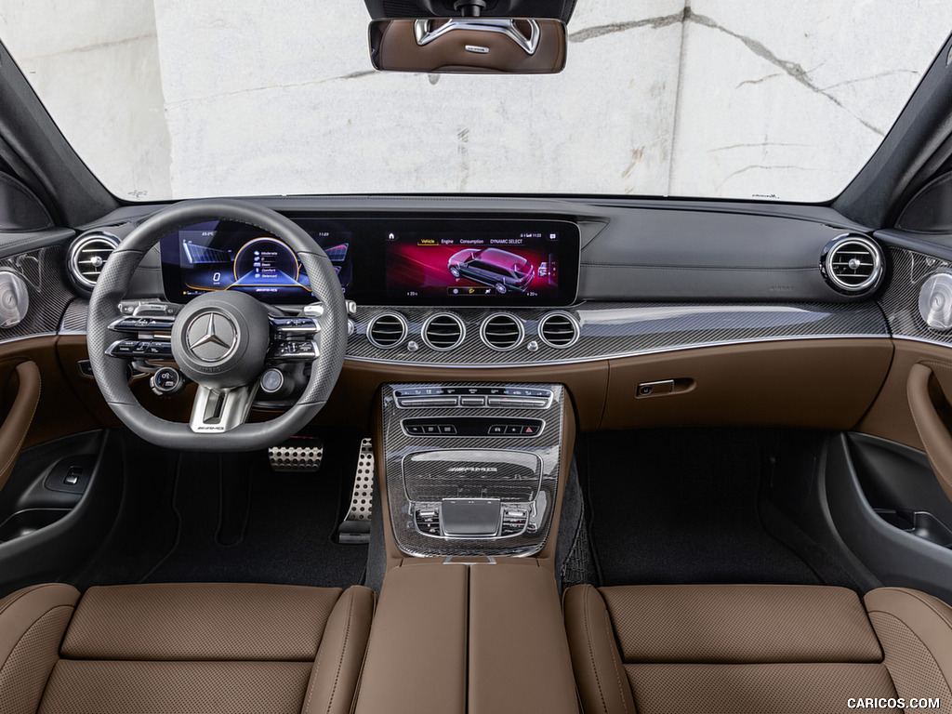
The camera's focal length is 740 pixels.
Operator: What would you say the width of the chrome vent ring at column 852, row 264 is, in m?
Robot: ~0.102 m
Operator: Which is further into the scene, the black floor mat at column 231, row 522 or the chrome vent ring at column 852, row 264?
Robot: The black floor mat
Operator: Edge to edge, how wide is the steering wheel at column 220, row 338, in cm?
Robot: ~33.4 cm
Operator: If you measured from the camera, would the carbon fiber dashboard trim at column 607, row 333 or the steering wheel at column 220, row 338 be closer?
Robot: The steering wheel
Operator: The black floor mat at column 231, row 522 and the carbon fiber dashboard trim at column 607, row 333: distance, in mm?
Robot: ~861 mm
